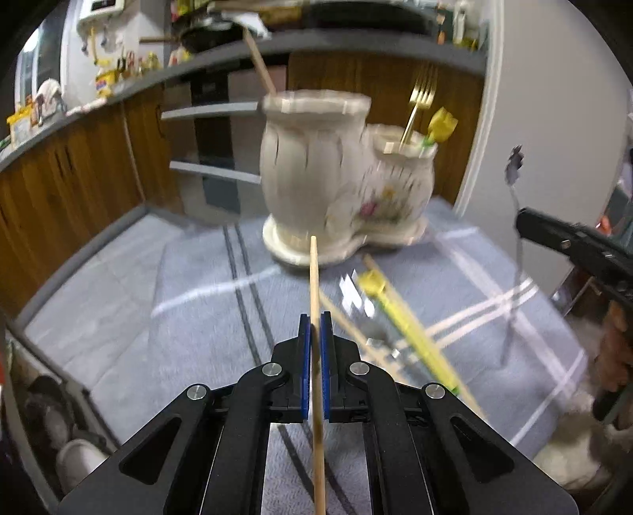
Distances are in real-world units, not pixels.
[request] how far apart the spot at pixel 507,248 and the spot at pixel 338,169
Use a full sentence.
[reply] From the spot at pixel 507,248 to the spot at pixel 338,169 it is 38.6 centimetres.
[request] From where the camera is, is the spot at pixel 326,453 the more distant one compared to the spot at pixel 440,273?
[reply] no
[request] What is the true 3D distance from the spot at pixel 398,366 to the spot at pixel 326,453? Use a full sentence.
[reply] The spot at pixel 398,366 and the spot at pixel 326,453 are 8.4 centimetres apart.
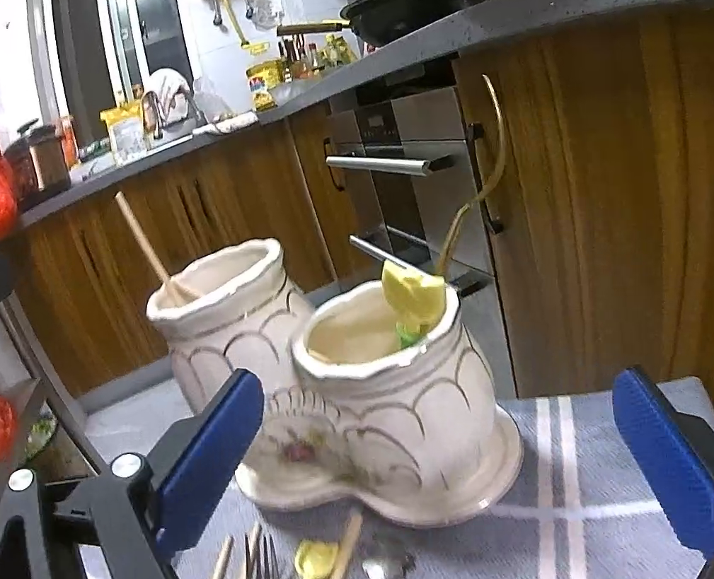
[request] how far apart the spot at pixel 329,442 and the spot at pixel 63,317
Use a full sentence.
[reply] From the spot at pixel 329,442 to the spot at pixel 63,317 it is 158.1 centimetres.
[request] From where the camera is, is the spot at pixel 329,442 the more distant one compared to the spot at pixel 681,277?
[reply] no
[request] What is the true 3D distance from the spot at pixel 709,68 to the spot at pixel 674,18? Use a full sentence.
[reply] The spot at pixel 709,68 and the spot at pixel 674,18 are 4.8 centimetres apart.
